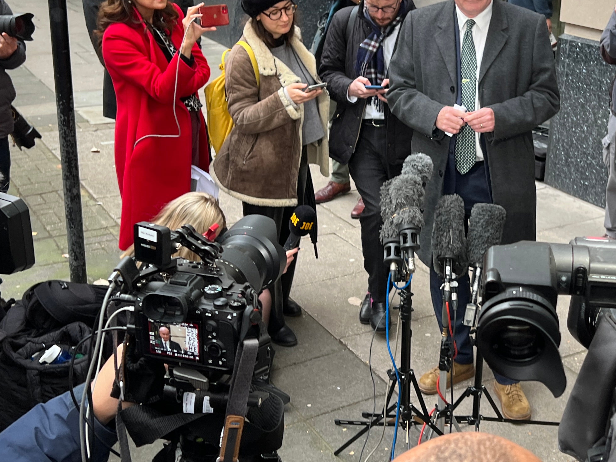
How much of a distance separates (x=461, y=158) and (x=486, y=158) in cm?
12

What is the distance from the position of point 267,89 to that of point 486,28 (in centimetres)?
113

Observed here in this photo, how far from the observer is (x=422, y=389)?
164 inches

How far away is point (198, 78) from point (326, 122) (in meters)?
0.76

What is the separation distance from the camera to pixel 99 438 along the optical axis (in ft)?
6.53

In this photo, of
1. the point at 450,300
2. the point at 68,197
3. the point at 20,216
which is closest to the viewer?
the point at 20,216

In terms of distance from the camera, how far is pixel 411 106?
12.9 feet

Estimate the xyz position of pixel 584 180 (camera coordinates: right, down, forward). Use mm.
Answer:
(2088, -380, 6384)

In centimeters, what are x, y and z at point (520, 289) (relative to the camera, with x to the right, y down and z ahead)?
(43, 12, 171)

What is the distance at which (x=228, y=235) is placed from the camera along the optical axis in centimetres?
236

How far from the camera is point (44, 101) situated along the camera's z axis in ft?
30.9

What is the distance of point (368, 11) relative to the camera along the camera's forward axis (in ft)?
15.0

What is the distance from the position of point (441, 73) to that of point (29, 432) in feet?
8.63

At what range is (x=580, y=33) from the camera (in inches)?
242

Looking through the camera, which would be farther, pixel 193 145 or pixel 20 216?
pixel 193 145

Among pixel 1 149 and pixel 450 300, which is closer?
pixel 450 300

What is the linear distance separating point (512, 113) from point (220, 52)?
7.95 m

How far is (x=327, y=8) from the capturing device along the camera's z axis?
9.39 metres

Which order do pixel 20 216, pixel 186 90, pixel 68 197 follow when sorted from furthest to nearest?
pixel 68 197 → pixel 186 90 → pixel 20 216

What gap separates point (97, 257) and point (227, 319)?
410 centimetres

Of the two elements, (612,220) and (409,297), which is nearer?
(409,297)

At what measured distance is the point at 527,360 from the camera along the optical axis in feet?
5.90

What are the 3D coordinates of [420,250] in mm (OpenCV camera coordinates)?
(488, 82, 3743)
